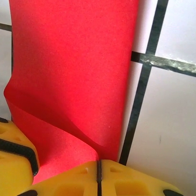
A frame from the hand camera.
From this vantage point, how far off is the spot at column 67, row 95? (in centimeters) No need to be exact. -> Somewhere near 10 cm.
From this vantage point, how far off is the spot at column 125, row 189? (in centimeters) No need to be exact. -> Somewhere near 7 cm.
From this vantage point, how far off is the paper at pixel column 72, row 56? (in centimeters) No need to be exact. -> Somewhere near 9 cm.
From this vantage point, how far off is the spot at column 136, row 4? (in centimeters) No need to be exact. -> Somewhere near 7 cm.
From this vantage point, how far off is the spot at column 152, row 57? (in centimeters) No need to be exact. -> Somewhere near 7 cm.
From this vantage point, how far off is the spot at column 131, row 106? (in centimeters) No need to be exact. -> Somewhere near 8 cm.
